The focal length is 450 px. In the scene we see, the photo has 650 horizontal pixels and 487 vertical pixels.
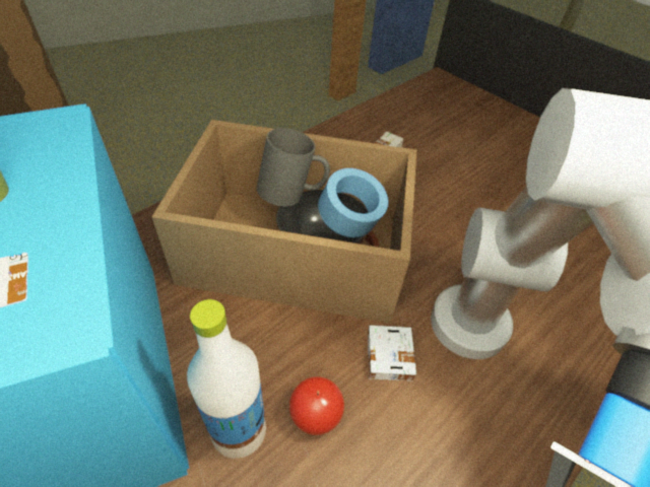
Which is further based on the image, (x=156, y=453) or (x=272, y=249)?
(x=272, y=249)

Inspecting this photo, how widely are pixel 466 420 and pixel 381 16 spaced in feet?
7.98

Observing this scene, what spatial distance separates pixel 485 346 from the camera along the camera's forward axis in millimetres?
694

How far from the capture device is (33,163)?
47.5 centimetres

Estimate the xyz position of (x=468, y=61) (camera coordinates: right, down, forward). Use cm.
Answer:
(41.2, -52.3, 127.8)

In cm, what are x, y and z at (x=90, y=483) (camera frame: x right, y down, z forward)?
(-25.8, 26.4, 49.1)

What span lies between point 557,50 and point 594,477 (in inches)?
46.15

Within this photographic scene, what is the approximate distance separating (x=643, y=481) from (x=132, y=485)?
529 millimetres

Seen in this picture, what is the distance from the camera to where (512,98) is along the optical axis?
48.68 inches

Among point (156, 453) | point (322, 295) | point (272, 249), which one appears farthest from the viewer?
point (322, 295)

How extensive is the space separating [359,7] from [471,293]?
1.98m

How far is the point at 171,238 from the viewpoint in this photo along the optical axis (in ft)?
2.25

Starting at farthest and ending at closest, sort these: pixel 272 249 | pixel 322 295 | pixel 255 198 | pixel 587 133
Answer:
pixel 255 198 > pixel 322 295 > pixel 272 249 > pixel 587 133

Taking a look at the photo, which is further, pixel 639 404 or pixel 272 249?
pixel 272 249

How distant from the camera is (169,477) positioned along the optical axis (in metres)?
0.57

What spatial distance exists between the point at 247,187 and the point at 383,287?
1.276 feet

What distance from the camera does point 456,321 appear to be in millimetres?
717

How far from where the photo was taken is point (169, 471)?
55.1 cm

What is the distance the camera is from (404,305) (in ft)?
2.56

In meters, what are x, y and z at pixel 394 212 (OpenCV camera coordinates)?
(0.140, -0.063, 0.900)

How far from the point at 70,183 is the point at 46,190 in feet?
0.08

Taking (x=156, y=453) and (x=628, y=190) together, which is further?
(x=156, y=453)

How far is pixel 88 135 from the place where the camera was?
512 millimetres
